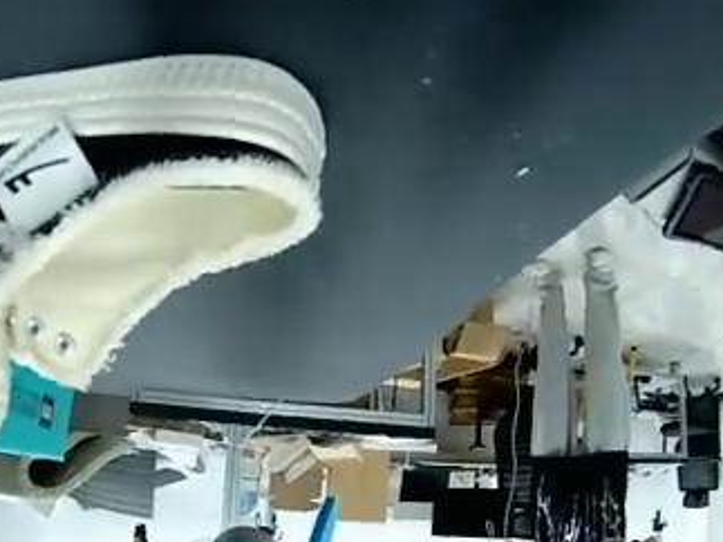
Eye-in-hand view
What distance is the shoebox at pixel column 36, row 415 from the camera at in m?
about 0.518 m

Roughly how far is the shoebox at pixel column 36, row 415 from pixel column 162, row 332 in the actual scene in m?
about 0.287 m

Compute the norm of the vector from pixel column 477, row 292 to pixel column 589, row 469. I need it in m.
about 1.464 m

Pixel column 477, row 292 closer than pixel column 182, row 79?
nope

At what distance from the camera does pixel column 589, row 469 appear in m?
about 1.418 m

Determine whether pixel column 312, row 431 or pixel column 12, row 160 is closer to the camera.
pixel column 12, row 160

